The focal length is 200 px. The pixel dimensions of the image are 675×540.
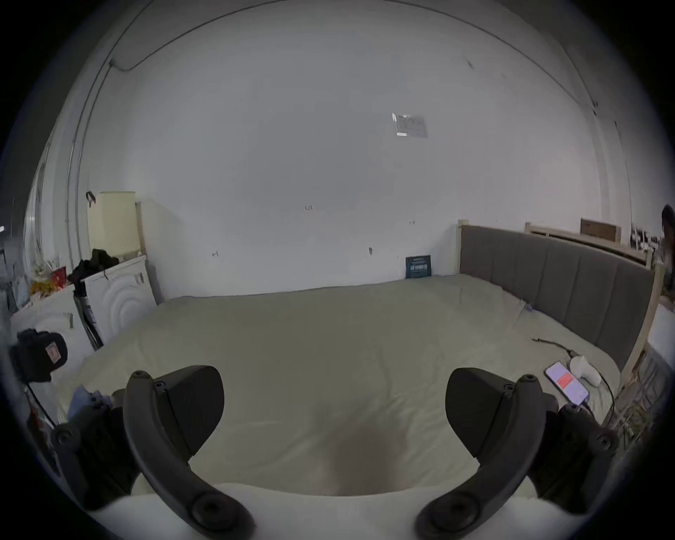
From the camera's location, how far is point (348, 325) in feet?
2.32

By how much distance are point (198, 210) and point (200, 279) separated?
1.525 ft

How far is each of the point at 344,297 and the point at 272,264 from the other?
49.5 cm

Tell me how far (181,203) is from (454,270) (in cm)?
191.9

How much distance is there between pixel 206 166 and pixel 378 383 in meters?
1.44

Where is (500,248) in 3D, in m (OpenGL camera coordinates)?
(0.771, 0.107, -0.738)

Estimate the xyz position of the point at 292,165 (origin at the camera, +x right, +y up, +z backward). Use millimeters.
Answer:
(-260, 603, -1031)

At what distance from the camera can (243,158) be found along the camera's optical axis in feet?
3.28

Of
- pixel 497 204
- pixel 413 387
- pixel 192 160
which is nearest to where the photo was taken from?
pixel 413 387

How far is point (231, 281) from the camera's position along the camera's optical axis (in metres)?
1.18

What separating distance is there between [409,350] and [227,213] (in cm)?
119.5

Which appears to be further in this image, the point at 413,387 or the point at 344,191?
the point at 344,191

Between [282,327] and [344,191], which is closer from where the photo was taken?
[282,327]

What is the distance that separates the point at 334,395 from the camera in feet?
1.33

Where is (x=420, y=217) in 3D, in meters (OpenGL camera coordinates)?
(0.512, 0.329, -1.133)

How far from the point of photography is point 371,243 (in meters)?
1.16

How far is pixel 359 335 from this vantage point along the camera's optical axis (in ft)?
2.09

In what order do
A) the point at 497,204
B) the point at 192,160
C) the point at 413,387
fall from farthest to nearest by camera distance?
the point at 497,204
the point at 192,160
the point at 413,387

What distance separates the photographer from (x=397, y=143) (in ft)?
3.34

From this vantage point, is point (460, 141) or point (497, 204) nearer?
point (460, 141)

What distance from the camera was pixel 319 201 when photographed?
1093 mm

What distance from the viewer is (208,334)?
0.67 metres

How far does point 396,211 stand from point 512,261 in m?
0.70
